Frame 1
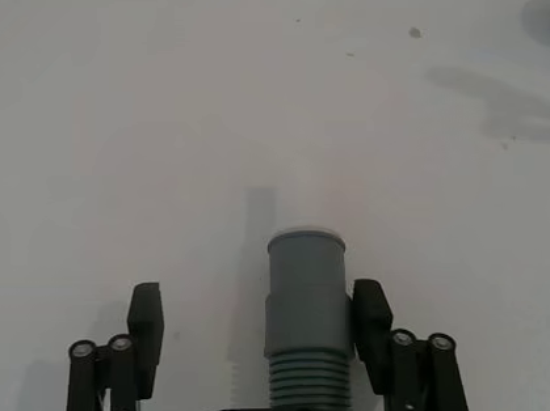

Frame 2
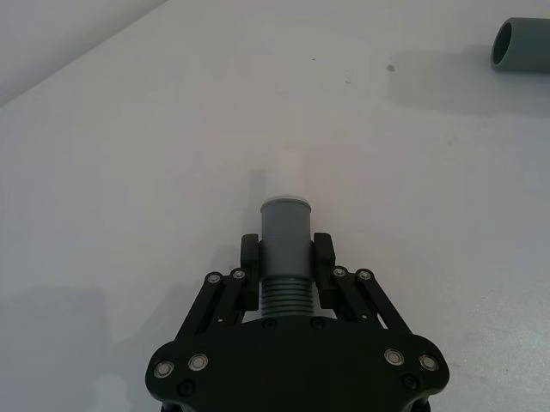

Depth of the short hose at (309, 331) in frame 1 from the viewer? 152 mm
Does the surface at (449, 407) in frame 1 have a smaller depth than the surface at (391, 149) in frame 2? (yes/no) yes
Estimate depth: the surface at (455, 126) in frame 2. 204 mm
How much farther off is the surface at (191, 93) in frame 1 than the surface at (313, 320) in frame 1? 65 mm
